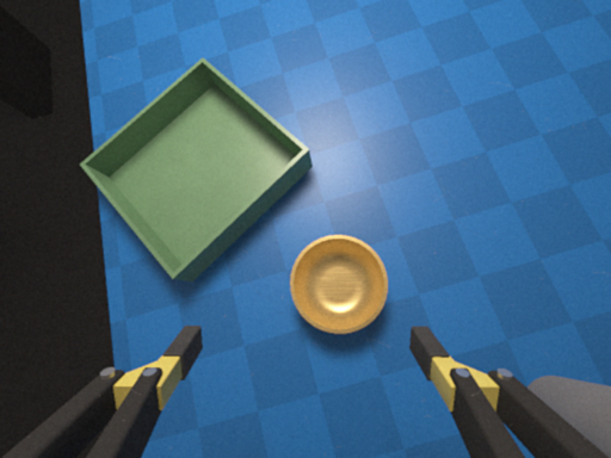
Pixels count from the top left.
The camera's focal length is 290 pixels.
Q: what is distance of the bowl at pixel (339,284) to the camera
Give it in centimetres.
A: Roughly 26.6 centimetres.
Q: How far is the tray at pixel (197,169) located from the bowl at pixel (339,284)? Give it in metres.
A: Roughly 0.191 metres.
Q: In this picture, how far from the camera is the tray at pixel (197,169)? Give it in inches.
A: Roughly 12.3 inches.
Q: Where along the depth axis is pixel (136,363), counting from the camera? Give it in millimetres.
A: Roughly 274 millimetres.
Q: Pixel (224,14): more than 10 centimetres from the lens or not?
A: Yes.
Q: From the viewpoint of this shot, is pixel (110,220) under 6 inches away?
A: No.
